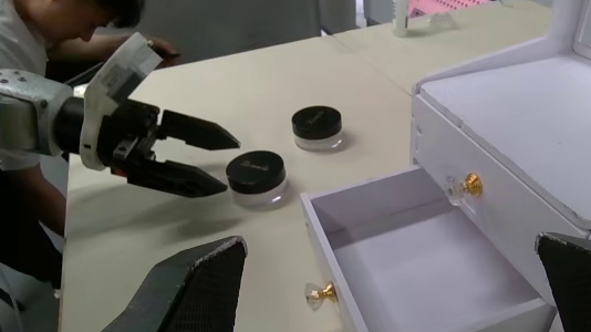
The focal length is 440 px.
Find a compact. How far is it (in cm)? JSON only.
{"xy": [255, 174], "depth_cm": 39.0}
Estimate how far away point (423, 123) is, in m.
0.289
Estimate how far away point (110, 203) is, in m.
0.405
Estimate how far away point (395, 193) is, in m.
0.328
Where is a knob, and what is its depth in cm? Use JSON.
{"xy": [315, 296], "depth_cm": 27.4}
